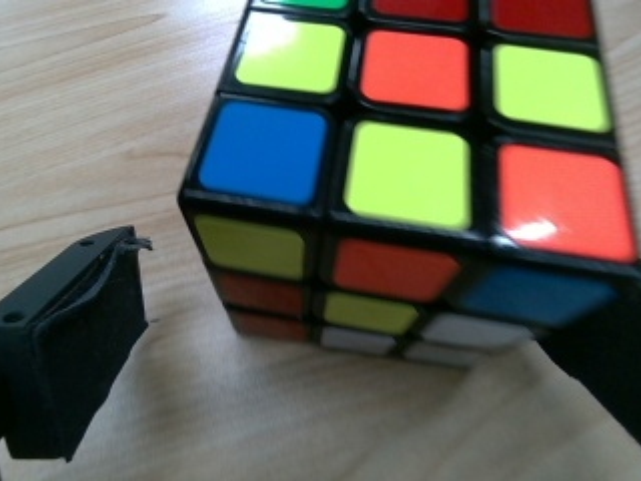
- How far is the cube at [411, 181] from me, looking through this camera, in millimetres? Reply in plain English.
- 52 millimetres or so.
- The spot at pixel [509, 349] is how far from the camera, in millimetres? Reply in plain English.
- It's 105 millimetres away.
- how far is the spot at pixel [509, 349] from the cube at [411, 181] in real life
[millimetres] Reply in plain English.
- Just about 71 millimetres.
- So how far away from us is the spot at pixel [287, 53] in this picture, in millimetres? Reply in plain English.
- Approximately 60 millimetres.
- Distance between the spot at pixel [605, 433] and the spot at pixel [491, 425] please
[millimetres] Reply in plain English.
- They're about 24 millimetres apart.
